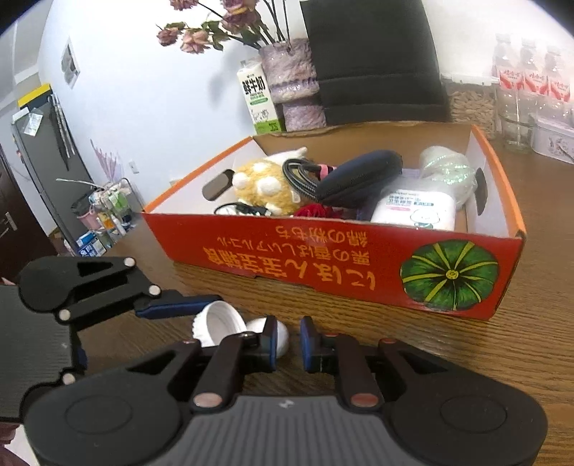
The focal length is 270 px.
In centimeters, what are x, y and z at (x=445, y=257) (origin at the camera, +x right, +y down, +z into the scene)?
(8.3, -0.1, 12.4)

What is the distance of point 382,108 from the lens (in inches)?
17.45

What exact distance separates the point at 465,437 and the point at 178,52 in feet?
3.649

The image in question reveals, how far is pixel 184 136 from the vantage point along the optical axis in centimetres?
98.9

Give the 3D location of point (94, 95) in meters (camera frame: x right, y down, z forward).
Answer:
(-1.251, -1.064, 1.134)

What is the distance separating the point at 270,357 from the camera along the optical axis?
0.097 meters

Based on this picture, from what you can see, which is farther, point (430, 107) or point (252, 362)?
point (430, 107)

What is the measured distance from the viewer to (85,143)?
166.8cm

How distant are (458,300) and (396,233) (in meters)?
0.063

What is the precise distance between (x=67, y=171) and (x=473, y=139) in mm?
3027

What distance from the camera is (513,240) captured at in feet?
0.314

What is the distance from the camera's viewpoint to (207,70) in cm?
70.4

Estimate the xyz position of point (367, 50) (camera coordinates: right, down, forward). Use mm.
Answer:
(153, -399, 376)

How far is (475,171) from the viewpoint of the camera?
0.209m

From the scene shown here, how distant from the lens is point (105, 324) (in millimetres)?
246

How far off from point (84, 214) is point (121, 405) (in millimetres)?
2606

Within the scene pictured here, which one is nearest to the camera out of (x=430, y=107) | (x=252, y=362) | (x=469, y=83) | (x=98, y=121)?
(x=252, y=362)

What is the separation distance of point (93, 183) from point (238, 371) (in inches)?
114.97

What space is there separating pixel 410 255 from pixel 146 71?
1261 mm

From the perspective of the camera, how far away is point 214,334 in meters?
0.156

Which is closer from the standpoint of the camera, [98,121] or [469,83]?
[469,83]

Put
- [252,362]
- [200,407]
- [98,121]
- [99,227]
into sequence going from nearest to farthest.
1. [200,407]
2. [252,362]
3. [98,121]
4. [99,227]

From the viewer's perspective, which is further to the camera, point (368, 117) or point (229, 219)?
point (368, 117)
